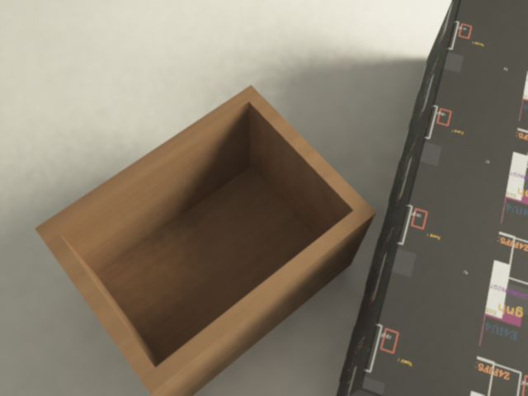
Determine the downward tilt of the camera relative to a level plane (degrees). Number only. 65
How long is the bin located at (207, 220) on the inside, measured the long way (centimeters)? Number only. 11
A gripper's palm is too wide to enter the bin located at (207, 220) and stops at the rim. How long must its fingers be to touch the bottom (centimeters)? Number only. 7
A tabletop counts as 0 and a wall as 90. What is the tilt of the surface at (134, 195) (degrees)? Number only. 90
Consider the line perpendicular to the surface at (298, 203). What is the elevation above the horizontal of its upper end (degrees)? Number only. 0
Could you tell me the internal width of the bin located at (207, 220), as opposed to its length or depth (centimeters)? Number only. 8
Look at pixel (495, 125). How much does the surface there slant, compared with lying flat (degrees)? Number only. 0
